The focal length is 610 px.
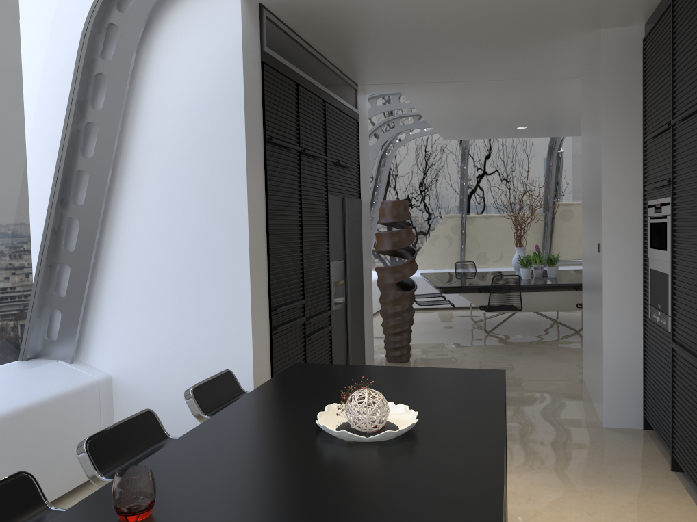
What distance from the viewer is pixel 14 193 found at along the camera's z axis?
3.42 metres

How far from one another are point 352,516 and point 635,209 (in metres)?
3.75

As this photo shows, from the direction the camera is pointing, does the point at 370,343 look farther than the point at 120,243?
Yes

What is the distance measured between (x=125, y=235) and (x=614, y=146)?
342 cm

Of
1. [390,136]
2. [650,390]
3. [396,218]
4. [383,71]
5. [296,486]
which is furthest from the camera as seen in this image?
[390,136]

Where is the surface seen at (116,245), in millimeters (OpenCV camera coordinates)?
(-1445, -98, 3775)

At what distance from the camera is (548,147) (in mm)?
10785

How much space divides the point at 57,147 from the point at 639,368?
4.20m

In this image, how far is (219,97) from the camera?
3.52m

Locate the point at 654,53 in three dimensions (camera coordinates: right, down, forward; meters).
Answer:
(2.00, -1.36, 3.96)

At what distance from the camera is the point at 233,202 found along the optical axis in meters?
3.54

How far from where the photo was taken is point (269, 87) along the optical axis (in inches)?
151

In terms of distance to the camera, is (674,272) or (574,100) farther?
(574,100)

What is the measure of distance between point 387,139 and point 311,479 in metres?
8.21

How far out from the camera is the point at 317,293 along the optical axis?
467 cm

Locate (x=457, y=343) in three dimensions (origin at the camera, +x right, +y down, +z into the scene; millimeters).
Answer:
(1416, 1072, 7920)

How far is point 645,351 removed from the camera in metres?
4.36

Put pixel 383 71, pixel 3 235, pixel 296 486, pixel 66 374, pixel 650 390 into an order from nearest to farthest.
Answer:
pixel 296 486
pixel 3 235
pixel 66 374
pixel 650 390
pixel 383 71

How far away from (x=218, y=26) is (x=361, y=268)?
9.53ft

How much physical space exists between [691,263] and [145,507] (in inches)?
118

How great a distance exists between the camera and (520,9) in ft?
12.8

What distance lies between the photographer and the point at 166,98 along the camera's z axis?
11.9 ft

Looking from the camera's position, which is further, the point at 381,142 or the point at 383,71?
the point at 381,142
